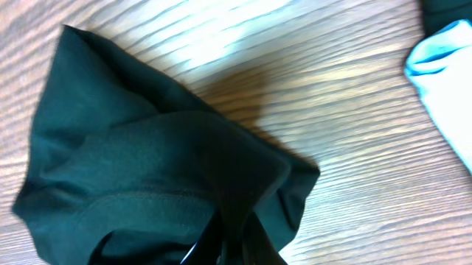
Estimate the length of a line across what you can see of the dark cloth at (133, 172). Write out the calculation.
Physical span ≈ 25.6 cm
Edge pixels: (31, 132), (294, 235)
Span in the image = √((294 − 31)² + (235 − 132)²) = 282 px
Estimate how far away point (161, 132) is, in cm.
17.9
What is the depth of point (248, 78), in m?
0.184
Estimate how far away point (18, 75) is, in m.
0.197
